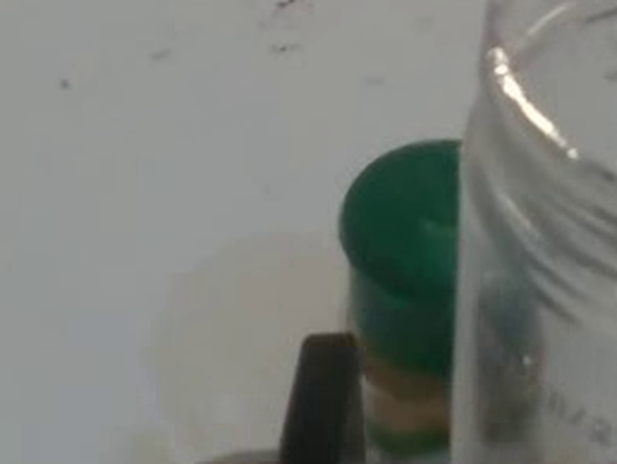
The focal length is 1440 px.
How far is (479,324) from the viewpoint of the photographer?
167 millimetres

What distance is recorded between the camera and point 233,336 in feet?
1.152

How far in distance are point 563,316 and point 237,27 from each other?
30.4cm

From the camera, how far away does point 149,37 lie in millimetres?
438

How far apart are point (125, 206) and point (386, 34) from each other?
0.102 metres

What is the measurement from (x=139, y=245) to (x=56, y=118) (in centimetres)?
5.8

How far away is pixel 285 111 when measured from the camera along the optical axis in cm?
41.1

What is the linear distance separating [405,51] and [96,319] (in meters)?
0.131

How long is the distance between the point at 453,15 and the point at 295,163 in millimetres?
83

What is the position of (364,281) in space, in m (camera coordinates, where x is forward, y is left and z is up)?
(0.238, -0.009, -0.008)

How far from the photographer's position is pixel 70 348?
35.1 cm

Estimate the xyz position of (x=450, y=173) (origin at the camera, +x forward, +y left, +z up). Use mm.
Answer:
(244, -24, 10)

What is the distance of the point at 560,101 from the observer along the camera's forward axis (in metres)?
0.175

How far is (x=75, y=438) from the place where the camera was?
33.2cm

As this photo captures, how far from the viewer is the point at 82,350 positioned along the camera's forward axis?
35.0 cm

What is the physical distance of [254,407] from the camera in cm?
33.6

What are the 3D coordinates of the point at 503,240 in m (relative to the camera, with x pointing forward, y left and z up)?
(0.151, -0.020, -0.001)
